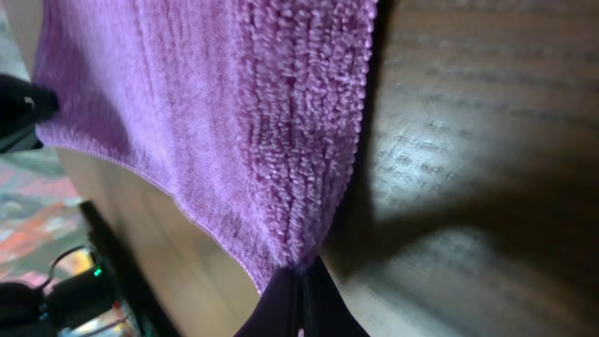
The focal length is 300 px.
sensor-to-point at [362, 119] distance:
7.2 centimetres
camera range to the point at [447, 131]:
5.8 centimetres
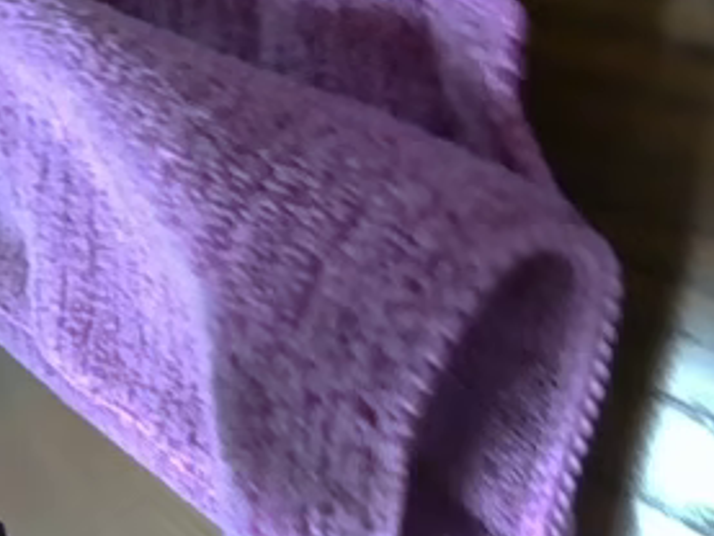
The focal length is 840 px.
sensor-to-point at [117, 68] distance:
12.9 centimetres
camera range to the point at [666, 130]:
9.7 centimetres
